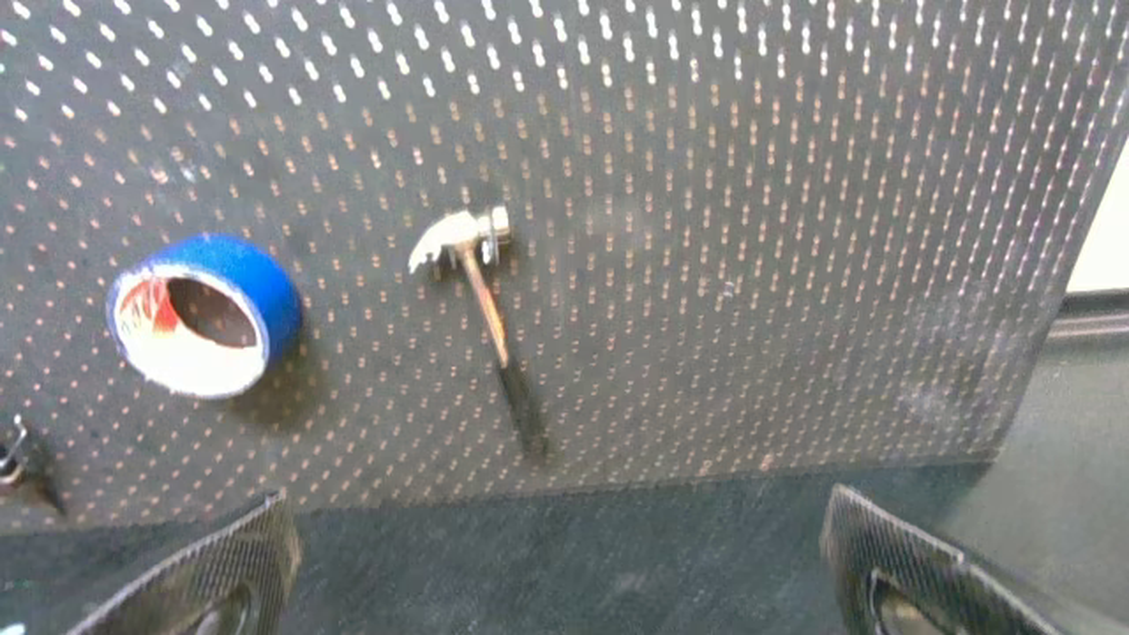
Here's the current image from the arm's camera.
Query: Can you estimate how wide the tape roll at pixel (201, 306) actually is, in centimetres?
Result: 10.4 centimetres
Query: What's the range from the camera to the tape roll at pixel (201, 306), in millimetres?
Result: 371 millimetres
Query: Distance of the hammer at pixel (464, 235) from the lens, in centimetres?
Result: 35.7 centimetres
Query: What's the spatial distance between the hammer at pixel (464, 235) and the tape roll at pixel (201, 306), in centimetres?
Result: 17.9 centimetres
